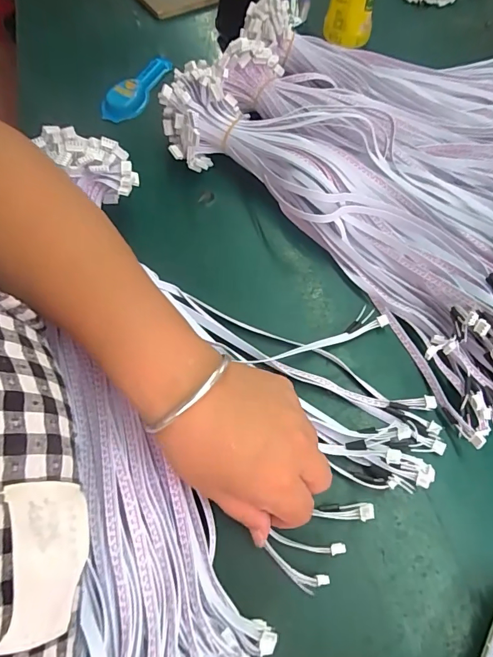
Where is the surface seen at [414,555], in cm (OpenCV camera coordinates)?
(11.4, 15.0, 27.2)

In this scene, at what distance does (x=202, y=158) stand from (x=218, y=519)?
1.083 ft

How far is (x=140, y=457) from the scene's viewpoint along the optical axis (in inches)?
10.93

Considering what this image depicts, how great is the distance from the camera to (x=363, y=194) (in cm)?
36.7

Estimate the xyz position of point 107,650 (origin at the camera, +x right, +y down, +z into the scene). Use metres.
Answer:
(-0.068, 0.163, 0.232)

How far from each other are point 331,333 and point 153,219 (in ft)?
0.678

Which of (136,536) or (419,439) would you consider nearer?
(136,536)

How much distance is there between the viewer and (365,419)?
316 mm

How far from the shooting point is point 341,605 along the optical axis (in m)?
0.263

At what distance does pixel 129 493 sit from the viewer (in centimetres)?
26.5

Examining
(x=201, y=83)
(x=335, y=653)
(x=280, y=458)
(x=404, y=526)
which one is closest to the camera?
(x=280, y=458)

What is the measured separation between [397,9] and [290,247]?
51.3 centimetres

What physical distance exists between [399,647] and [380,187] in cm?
35.4

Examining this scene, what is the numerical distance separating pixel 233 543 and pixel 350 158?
1.118ft

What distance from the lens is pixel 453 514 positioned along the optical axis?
282 mm

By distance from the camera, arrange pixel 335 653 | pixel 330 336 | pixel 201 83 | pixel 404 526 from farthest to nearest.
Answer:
pixel 201 83 > pixel 330 336 > pixel 404 526 > pixel 335 653

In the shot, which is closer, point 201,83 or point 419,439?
point 419,439

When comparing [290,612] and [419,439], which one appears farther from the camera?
[419,439]

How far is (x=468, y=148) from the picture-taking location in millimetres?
394

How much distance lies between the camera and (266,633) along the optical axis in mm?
243

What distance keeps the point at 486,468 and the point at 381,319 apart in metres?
0.137

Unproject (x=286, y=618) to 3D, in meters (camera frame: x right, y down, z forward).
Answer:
(0.027, 0.177, 0.264)

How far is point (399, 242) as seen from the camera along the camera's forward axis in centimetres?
35.6
